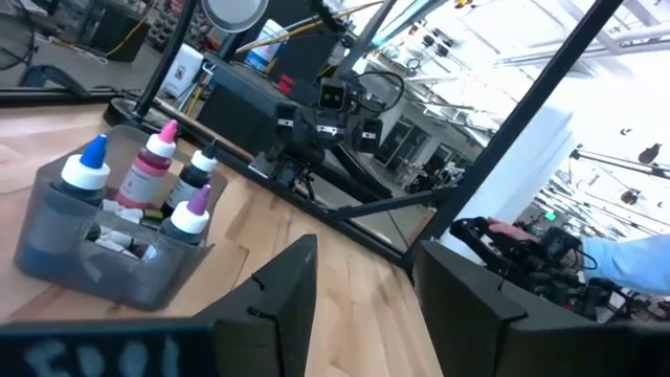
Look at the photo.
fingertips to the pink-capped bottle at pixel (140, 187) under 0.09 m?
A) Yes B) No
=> B
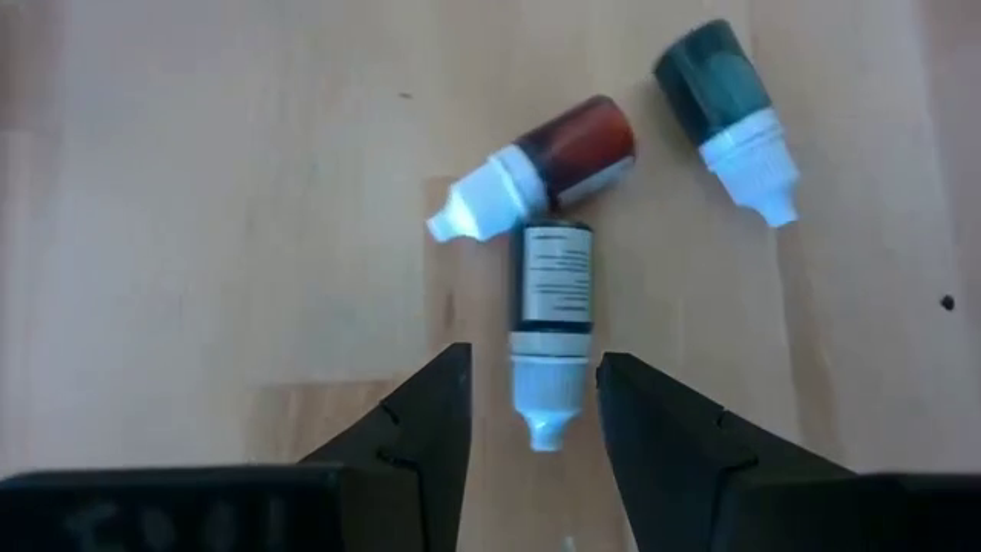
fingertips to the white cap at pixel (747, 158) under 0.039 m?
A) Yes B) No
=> B
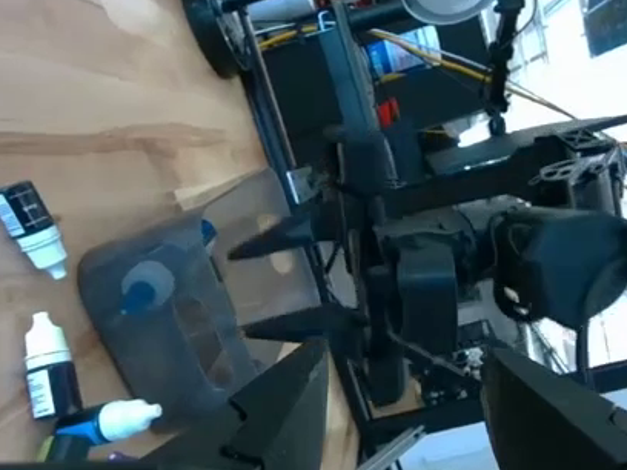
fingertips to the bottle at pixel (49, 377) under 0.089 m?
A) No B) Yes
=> A
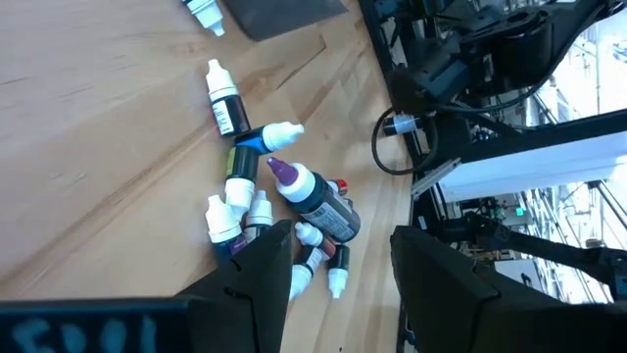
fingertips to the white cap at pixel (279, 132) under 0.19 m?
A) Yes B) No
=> A
